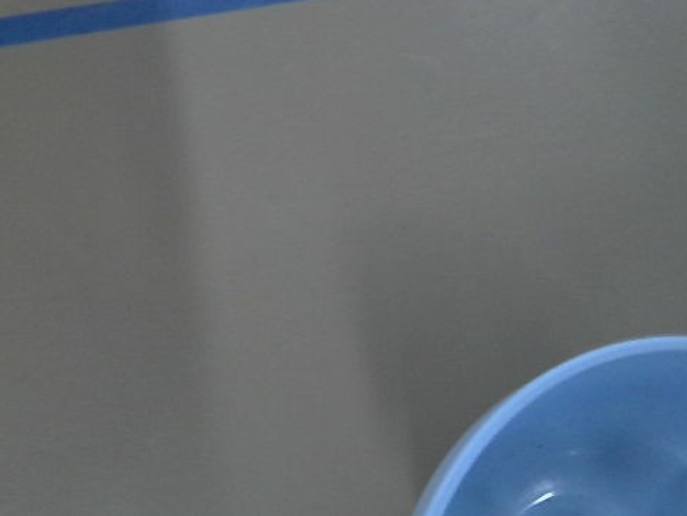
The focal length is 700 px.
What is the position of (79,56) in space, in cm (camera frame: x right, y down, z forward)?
(-8.2, -6.3, 22.6)

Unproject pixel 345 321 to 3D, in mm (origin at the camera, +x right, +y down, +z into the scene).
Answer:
(1, 19, 210)

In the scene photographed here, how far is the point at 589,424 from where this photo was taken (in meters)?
0.192

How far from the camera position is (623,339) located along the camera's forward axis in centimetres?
20.9

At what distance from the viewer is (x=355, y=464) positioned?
20.2cm

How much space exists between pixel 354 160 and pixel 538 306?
0.238 feet

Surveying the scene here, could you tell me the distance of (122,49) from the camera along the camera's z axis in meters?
0.226

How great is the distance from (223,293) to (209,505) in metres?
0.060

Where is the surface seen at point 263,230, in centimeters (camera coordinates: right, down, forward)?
(-2.4, -0.8, 21.5)

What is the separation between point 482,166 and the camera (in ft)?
0.717

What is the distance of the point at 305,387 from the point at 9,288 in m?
0.091

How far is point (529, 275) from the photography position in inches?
8.35

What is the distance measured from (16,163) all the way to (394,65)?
0.119 meters

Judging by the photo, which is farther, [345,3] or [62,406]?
[345,3]

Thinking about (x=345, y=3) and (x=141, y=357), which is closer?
(x=141, y=357)

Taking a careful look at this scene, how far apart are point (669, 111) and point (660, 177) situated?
0.076 ft

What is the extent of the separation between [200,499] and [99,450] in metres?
0.032

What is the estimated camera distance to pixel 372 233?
0.705 ft

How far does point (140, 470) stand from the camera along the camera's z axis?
0.664ft

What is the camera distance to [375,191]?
217 mm
